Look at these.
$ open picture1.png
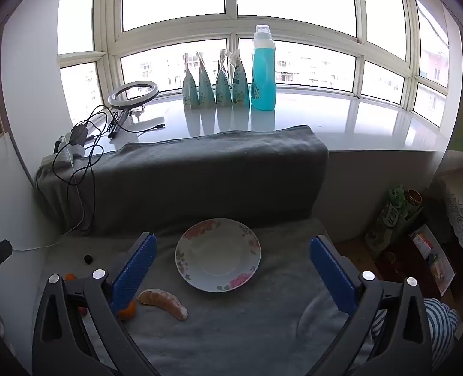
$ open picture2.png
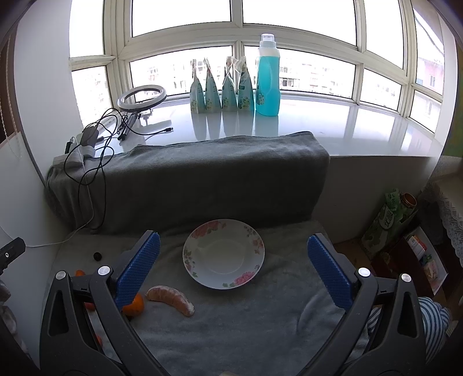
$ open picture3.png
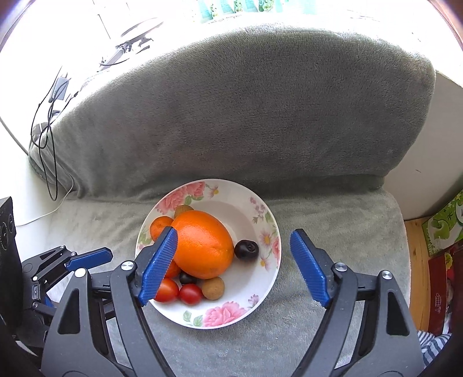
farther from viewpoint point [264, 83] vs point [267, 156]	point [267, 156]
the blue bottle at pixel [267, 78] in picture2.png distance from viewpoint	52.1cm
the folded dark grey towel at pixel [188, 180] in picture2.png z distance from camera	36.7cm
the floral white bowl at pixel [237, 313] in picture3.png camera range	13.7cm
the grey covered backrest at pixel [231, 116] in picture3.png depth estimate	15.3cm
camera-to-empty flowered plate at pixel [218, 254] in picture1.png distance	38.8cm
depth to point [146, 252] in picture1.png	9.1cm
